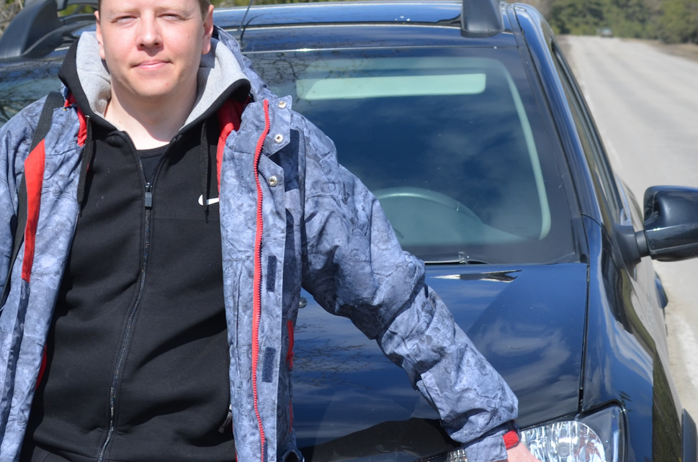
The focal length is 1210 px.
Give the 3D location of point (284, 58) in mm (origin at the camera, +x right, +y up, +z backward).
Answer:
(-182, 483, -3372)

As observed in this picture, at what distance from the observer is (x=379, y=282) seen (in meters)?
2.06

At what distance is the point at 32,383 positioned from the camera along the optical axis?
6.31ft

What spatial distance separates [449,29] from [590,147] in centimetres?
53

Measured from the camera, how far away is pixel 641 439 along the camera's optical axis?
2.25 meters

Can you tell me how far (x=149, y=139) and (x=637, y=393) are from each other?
3.44 feet

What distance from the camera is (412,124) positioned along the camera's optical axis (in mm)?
3310

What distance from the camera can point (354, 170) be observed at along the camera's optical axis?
3.18 meters

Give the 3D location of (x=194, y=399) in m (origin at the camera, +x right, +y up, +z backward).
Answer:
(-0.25, -0.27, -1.97)

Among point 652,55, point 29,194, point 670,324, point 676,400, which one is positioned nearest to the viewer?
point 29,194

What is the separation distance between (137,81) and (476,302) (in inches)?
37.6

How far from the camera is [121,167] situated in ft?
6.66

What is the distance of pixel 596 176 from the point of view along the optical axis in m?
3.25

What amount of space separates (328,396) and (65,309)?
51cm

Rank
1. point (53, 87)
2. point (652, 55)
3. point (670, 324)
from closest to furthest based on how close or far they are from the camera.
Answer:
1. point (53, 87)
2. point (670, 324)
3. point (652, 55)

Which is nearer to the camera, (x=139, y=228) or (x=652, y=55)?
(x=139, y=228)

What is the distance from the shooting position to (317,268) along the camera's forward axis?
208cm

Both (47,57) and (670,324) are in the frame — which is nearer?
(47,57)

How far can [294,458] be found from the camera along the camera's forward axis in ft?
6.67

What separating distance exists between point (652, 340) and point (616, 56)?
66490 millimetres

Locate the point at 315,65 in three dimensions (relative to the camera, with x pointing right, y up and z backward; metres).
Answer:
(-0.10, 0.47, -3.39)

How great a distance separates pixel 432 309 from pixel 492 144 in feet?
3.98

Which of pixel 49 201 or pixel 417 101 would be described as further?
pixel 417 101
